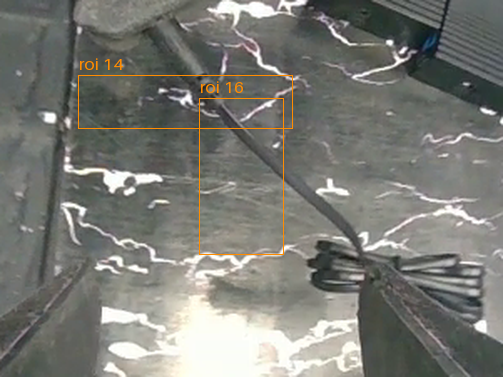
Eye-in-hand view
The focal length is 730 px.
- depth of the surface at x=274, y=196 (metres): 0.360
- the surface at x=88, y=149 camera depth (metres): 0.340
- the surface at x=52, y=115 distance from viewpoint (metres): 0.342
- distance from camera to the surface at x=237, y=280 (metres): 0.346
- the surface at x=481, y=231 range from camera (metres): 0.385
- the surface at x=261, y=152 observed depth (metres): 0.359
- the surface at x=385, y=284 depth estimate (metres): 0.127
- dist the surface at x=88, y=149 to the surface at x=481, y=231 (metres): 0.208
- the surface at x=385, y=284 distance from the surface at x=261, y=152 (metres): 0.235
